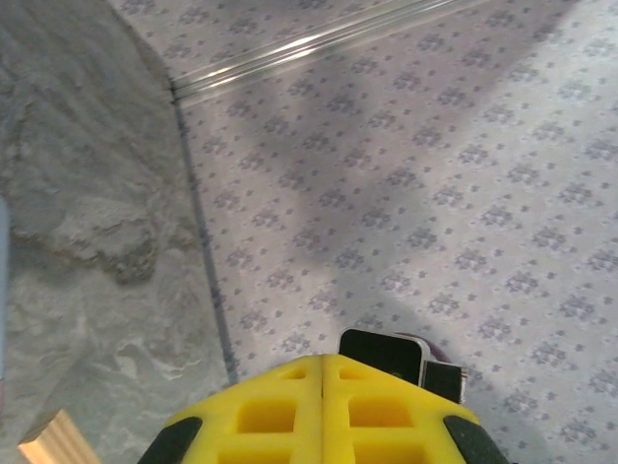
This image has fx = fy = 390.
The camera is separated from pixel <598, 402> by 0.562m.
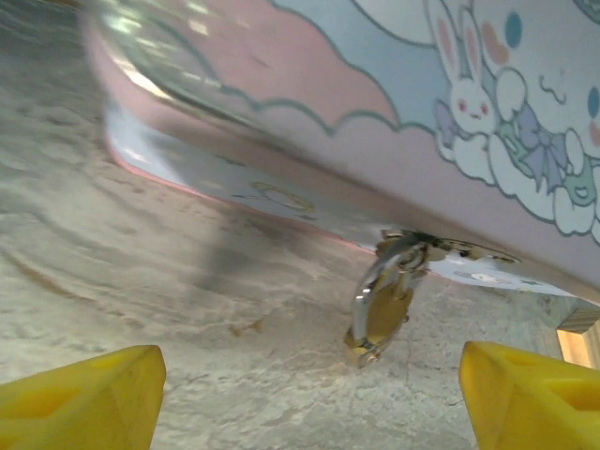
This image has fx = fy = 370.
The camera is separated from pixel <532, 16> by 0.081m.
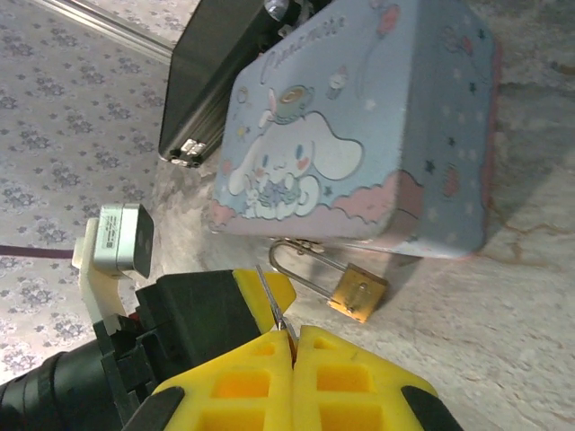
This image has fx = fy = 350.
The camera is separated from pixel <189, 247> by 0.502m.
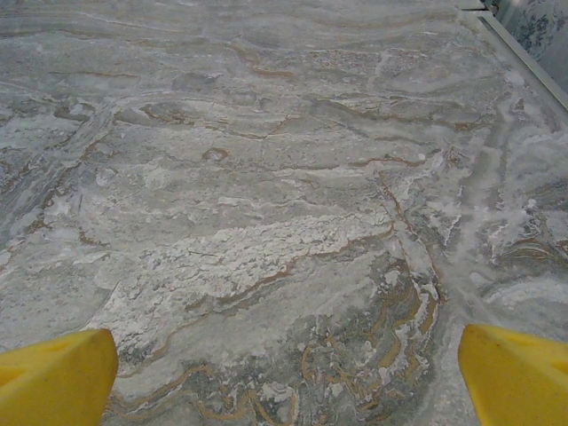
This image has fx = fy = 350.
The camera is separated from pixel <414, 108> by 0.237m.
